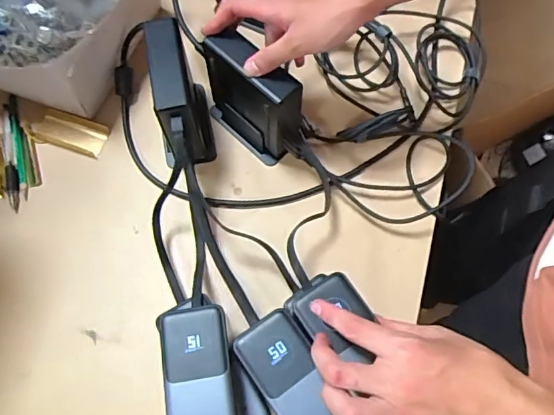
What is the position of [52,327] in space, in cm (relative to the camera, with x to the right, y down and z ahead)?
(-22.8, 12.2, 49.2)

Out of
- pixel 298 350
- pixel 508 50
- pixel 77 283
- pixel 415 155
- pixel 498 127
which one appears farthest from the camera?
pixel 508 50

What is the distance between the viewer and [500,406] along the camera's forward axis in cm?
32.9

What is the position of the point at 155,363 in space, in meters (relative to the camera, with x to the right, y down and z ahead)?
(-0.118, 0.152, 0.471)

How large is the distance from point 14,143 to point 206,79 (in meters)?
0.23

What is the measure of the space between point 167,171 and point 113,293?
0.15 meters

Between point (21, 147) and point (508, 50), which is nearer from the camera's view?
point (21, 147)

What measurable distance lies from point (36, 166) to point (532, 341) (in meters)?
0.54

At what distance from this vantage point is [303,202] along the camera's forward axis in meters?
0.54

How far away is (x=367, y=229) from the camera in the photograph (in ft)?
1.75

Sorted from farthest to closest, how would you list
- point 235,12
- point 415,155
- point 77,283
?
1. point 415,155
2. point 77,283
3. point 235,12

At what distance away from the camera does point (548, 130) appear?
129.7 cm

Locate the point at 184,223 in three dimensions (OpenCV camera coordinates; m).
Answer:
(-0.102, 0.018, 0.537)

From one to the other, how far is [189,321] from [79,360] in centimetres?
15.9

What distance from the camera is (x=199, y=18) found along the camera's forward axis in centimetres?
64.2

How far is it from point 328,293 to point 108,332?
23.4 centimetres

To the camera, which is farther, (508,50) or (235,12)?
(508,50)

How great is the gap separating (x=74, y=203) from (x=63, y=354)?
163mm

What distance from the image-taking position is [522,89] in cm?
183.0

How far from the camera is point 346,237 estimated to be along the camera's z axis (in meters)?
0.53

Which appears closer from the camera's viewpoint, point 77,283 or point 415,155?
point 77,283

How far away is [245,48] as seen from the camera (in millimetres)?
472

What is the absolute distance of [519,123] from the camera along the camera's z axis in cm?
131.8
